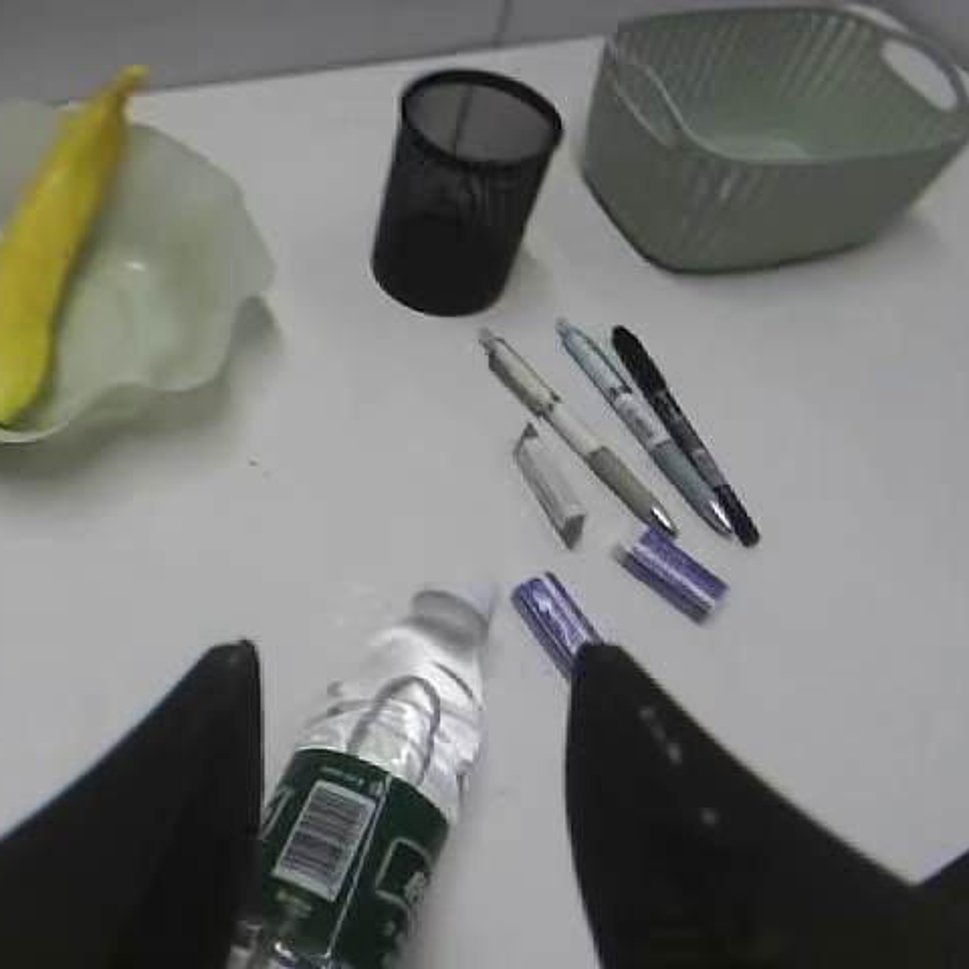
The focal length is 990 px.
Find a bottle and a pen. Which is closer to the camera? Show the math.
Bottle: pixel (362, 808), depth ≈ 31.0 cm
Pen: pixel (509, 368), depth ≈ 51.2 cm
Comparison: 31.0 < 51.2
Closer: bottle
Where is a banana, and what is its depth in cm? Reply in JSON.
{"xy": [13, 338], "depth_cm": 43.5}
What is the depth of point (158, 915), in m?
0.076
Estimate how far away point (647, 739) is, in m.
0.093
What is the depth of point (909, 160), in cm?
55.7
